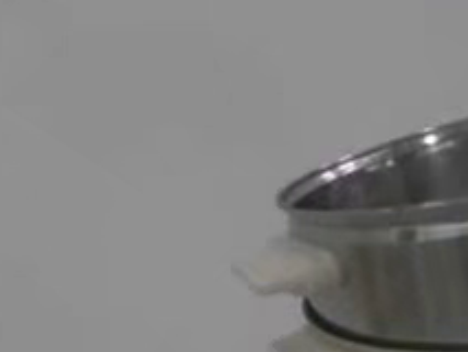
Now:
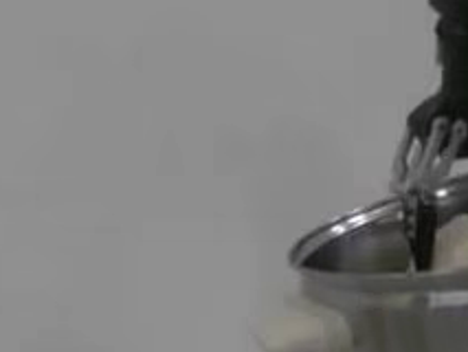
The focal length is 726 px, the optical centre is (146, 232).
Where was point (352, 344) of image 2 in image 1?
[340, 282]
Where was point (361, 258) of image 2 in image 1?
[350, 202]
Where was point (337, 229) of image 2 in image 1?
[327, 176]
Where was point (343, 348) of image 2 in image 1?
[331, 286]
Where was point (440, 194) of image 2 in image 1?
[430, 141]
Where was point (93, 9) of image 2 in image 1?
out of view
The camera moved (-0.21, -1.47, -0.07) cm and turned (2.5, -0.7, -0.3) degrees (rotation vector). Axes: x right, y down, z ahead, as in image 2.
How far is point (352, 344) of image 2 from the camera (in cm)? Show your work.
Same point in image 1: (340, 282)
Lens distortion: small
Without the rotation = (340, 282) rotated by (-2.5, 0.7, 0.3) degrees = (350, 315)
Shift in y = 315 - 344 = -29 px
Pixels from centre = 315 - 232 = 83 px
Depth = (focal length * move down - pixels from centre * move ahead) / shift = (726 * (-1.47) - 83 * (-0.07)) / (-29) = (-1067.22 - (-5.81)) / (-29) = -1061.41 / (-29) = 36.6 cm
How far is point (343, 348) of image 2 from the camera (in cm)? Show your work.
Same point in image 1: (331, 286)
Lens distortion: small
Without the rotation = (331, 286) rotated by (-2.5, 0.7, 0.3) degrees = (341, 319)
Shift in y = 319 - 348 = -29 px
Pixels from centre = 319 - 232 = 87 px
Depth = (focal length * move down - pixels from centre * move ahead) / shift = (726 * (-1.47) - 87 * (-0.07)) / (-29) = (-1067.22 - (-6.09)) / (-29) = -1061.13 / (-29) = 36.6 cm
